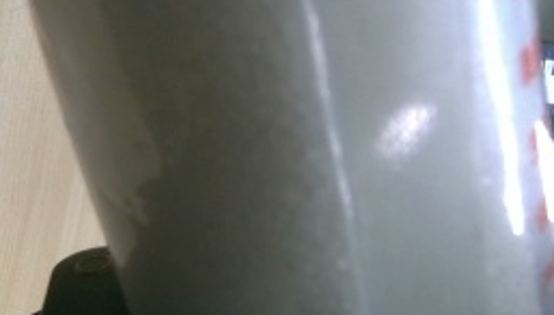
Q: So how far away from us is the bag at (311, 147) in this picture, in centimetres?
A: The depth is 5.2 centimetres.
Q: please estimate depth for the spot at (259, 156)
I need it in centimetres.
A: About 5.3 centimetres.
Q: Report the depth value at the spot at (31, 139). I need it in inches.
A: It's about 8.7 inches away.
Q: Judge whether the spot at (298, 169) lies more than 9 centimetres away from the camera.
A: No.
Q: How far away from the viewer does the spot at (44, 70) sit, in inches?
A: The camera is 8.6 inches from the spot at (44, 70).
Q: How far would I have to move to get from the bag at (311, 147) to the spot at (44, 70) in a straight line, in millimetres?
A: Roughly 203 millimetres.
